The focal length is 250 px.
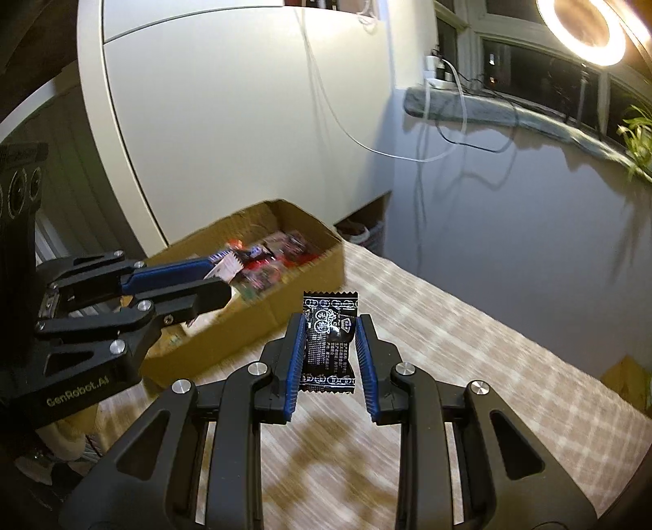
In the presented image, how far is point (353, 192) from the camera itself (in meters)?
0.635

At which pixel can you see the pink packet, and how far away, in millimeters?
[226, 267], 138 millimeters

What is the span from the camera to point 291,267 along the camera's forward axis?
11.87 inches

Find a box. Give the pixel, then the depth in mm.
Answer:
(253, 322), 229 mm

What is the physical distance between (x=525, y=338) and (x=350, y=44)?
61.6 cm

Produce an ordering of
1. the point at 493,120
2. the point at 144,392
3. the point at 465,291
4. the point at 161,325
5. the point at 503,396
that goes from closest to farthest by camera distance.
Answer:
1. the point at 161,325
2. the point at 503,396
3. the point at 144,392
4. the point at 493,120
5. the point at 465,291

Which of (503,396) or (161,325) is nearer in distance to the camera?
(161,325)

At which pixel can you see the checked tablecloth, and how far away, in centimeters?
(489, 367), 19.4 centimeters

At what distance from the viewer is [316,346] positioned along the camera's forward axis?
0.116 m

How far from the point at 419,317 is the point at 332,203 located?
0.408 m

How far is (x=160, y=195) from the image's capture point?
316 millimetres

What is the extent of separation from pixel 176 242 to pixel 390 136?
1.967 feet

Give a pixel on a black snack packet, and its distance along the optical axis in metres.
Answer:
(329, 343), 0.117 metres

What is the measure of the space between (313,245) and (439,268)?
583mm

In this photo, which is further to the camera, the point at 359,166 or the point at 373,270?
the point at 359,166

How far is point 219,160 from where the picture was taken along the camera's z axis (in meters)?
0.364

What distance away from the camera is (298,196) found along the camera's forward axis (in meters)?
0.519

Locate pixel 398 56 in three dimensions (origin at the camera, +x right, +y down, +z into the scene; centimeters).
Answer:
(19.2, -54.0, 49.2)

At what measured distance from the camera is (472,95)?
0.424m

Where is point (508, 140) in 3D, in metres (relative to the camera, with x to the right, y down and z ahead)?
(0.404, -0.261, 0.406)

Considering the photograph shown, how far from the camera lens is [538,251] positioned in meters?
0.462
